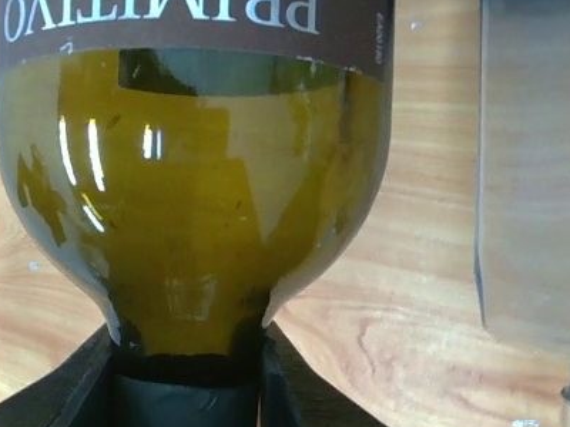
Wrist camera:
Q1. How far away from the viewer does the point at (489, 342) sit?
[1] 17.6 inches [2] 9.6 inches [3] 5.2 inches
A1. 2

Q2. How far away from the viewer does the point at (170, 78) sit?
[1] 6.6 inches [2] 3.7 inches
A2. 2

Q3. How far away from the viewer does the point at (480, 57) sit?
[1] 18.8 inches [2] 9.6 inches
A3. 2

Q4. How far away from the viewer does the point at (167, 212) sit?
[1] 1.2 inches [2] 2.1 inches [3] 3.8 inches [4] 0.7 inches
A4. 3

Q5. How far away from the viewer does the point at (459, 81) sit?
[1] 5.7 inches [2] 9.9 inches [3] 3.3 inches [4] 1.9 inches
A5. 2

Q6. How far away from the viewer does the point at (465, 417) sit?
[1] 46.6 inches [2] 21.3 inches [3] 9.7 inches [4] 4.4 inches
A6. 3

